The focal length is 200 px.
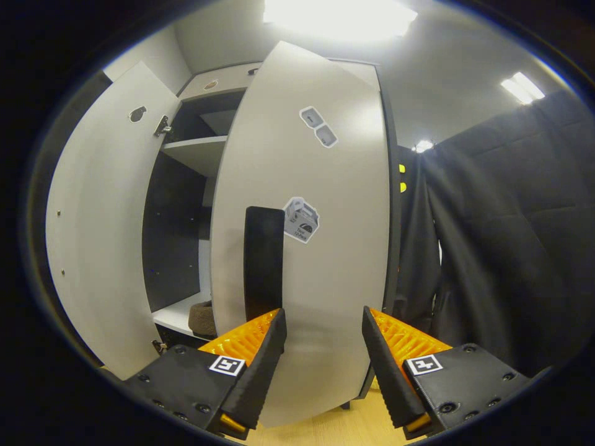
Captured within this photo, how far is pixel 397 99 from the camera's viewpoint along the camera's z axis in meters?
1.11

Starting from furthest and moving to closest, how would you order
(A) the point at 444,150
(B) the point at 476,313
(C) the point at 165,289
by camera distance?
(A) the point at 444,150 > (B) the point at 476,313 > (C) the point at 165,289

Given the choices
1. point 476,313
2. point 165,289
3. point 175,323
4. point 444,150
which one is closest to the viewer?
point 175,323

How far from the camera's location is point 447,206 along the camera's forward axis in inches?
34.96

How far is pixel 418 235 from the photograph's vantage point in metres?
1.03

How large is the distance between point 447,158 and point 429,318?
3.689 feet

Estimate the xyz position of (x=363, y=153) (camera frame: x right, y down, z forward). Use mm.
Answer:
(96, -120, 267)

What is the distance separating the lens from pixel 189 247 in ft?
1.79

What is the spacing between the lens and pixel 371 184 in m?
0.26

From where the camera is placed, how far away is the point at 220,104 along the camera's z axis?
411 mm

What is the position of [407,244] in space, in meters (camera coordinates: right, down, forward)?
(0.659, 0.150, 1.047)

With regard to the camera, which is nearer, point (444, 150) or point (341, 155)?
point (341, 155)

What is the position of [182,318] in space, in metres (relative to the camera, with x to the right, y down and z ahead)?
(-0.285, 0.251, 0.359)

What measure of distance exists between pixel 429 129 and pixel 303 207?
1504mm

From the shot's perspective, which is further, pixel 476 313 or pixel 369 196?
pixel 476 313

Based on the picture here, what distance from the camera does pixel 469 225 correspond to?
0.70m

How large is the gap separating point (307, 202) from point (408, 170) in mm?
1209

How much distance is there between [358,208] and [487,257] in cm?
84.6

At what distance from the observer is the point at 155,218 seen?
0.38m

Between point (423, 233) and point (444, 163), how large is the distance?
0.52 m

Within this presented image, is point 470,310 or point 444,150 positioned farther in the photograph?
point 444,150

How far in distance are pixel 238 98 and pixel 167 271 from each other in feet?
1.73

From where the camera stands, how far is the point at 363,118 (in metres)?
0.28
